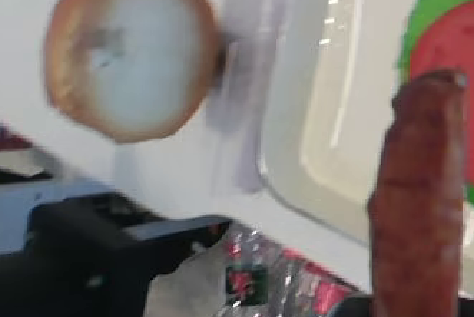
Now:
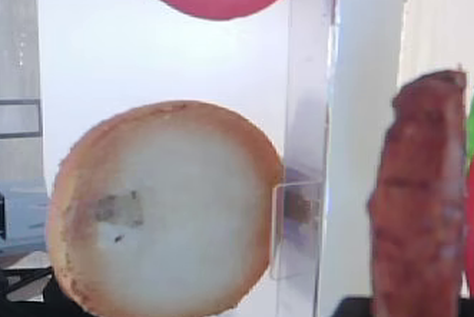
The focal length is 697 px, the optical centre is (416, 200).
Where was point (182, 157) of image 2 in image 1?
[153, 9]
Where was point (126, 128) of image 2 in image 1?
out of view
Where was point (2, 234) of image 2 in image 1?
out of view
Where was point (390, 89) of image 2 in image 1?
out of view
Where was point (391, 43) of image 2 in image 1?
out of view
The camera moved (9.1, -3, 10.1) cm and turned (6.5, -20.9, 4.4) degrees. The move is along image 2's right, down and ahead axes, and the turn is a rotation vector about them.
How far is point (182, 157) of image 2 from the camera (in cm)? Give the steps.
Match in image 1: (153, 9)
Lens distortion: small
Without the rotation = (153, 9) rotated by (-6.5, 20.9, -4.4) degrees = (412, 112)
Shift in x = 412 - 182 = 230 px
Pixels from centre = 412 - 416 = -4 px
Depth = (focal length * move right - pixels from centre * move ahead) / shift = (697 * 9.1 - (-4) * 10.1) / 230 = (6342.7 - (-40.4)) / 230 = 6383.1 / 230 = 27.8 cm
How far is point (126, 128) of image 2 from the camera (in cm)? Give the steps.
Match in image 1: out of view, so can't triangulate
Depth: about 26.1 cm
